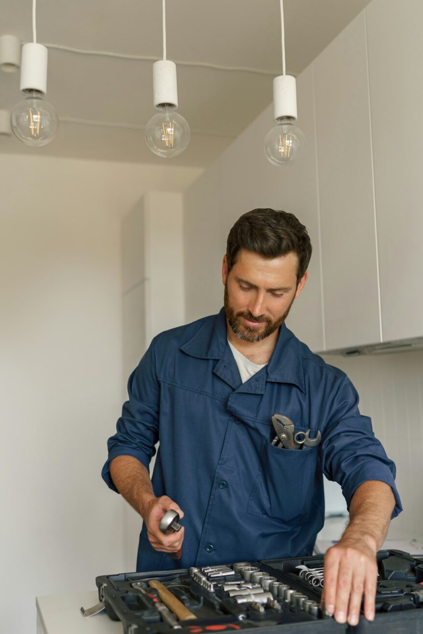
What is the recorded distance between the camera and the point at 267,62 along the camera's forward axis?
9.74 feet

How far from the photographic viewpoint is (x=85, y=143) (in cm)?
388

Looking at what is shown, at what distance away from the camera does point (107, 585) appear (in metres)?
1.18

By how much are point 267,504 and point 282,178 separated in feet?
4.23

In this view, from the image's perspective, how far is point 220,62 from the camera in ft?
9.76

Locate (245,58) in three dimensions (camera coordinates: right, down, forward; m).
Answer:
(0.14, -1.08, 2.94)

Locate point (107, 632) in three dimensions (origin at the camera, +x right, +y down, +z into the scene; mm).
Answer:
(-164, 496, 1103)

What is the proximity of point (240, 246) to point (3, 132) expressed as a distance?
2.16 meters

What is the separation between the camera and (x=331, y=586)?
3.30 feet

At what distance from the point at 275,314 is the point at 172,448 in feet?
1.37

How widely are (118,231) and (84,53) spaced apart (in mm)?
1425

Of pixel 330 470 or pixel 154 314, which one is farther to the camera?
pixel 154 314

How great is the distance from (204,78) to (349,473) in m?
2.18

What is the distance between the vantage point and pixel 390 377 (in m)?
2.65

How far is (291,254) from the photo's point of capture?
1.69 m

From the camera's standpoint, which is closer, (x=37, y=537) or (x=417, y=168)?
(x=417, y=168)

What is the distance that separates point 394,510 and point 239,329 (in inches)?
21.8

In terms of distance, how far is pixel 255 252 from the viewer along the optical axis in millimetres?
1662

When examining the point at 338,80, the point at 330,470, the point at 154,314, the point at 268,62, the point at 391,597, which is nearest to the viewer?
the point at 391,597

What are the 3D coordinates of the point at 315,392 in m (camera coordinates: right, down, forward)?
(0.24, 0.18, 1.65)

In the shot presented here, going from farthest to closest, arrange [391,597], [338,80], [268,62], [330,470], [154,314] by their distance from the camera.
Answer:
1. [154,314]
2. [268,62]
3. [338,80]
4. [330,470]
5. [391,597]

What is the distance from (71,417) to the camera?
3923 millimetres

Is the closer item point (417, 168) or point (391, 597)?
point (391, 597)
